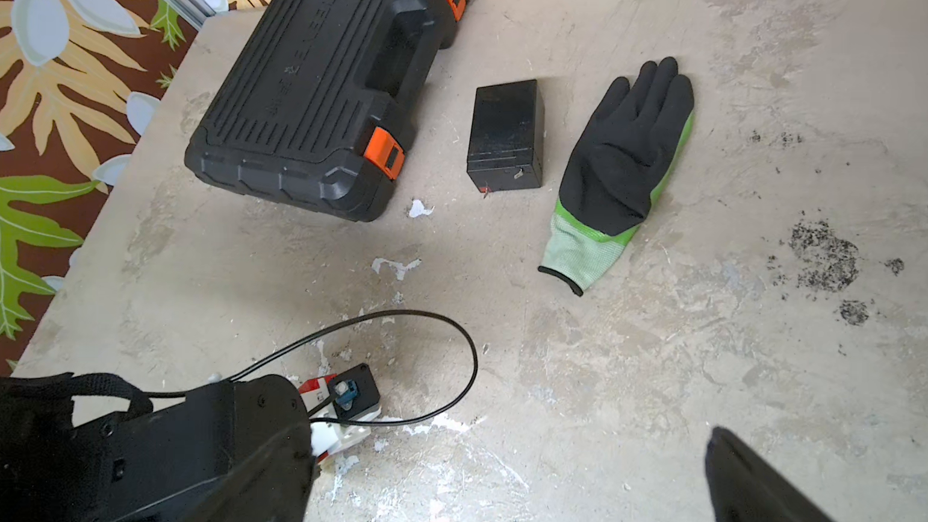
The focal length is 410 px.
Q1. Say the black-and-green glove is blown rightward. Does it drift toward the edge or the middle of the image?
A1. the edge

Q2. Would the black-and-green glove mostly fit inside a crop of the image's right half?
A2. yes

